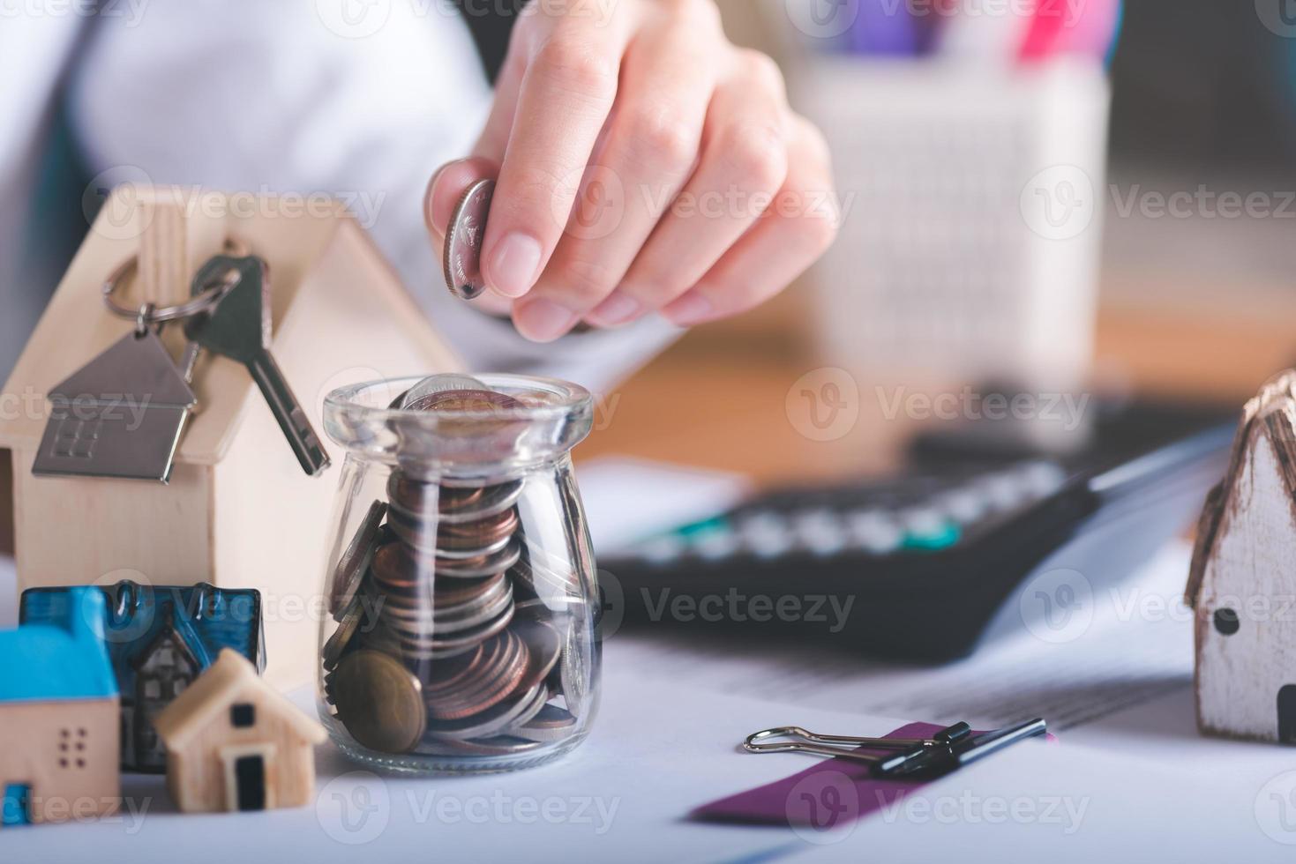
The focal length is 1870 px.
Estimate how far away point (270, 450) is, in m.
0.437
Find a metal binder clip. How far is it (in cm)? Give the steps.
Pixel: (906, 750)
Opposite edges: (743, 748), (1046, 729)
Size in pixels = √((1046 - 743)² + (748 - 729)²) = 304 px
Real size ≈ 6.4 cm
Depth = focal length × real size / size in pixels = 1870 × 6.4 / 304 = 39.4 cm
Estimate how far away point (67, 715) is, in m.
0.363
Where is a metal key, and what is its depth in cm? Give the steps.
Pixel: (251, 348)
Opposite edges: (213, 258), (317, 473)
Size in pixels = √((317 - 213)² + (473 - 258)²) = 239 px
Real size ≈ 5.4 cm
Depth = focal length × real size / size in pixels = 1870 × 5.4 / 239 = 42.3 cm
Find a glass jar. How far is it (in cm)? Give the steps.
Pixel: (458, 577)
Opposite edges: (458, 770), (461, 378)
Size in pixels = √((461 - 458)² + (770 - 378)²) = 392 px
Real size ≈ 8.0 cm
Depth = focal length × real size / size in pixels = 1870 × 8.0 / 392 = 38.2 cm
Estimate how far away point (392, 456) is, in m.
0.381
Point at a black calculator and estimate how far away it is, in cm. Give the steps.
Pixel: (931, 538)
Opposite edges: (610, 605), (1221, 465)
Size in pixels = √((1221 - 610)² + (605 - 465)²) = 627 px
Real size ≈ 17.0 cm
Depth = focal length × real size / size in pixels = 1870 × 17.0 / 627 = 50.7 cm
